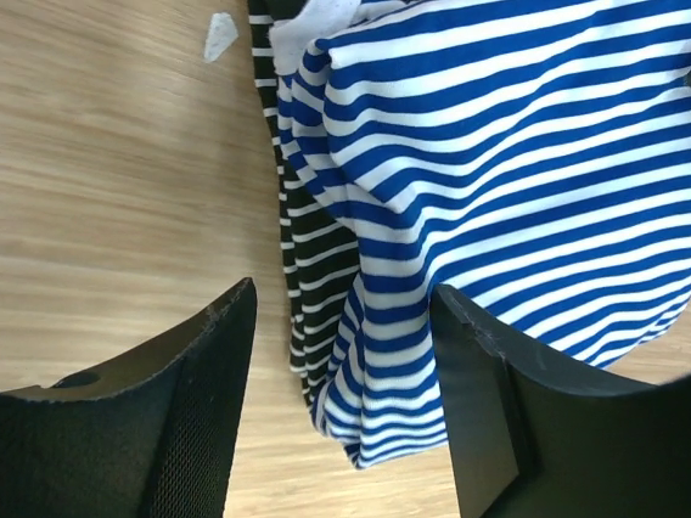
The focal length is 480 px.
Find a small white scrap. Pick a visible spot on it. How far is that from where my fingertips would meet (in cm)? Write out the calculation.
Where the fingertips would meet: pixel (346, 294), depth ≈ 14.9 cm
Small white scrap: pixel (223, 33), depth ≈ 15.5 cm
Forward = object depth - fingertip depth = 15.5 - 14.9 = 0.6 cm
Right of the fingertips ≈ -4.0 cm
Down from the fingertips ≈ -8.4 cm
Distance = √(forward² + right² + down²) = √(0.6² + (-4.0)² + (-8.4)²) = 9.3 cm
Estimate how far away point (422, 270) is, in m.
0.14
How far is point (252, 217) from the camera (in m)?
0.18
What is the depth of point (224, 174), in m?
0.17
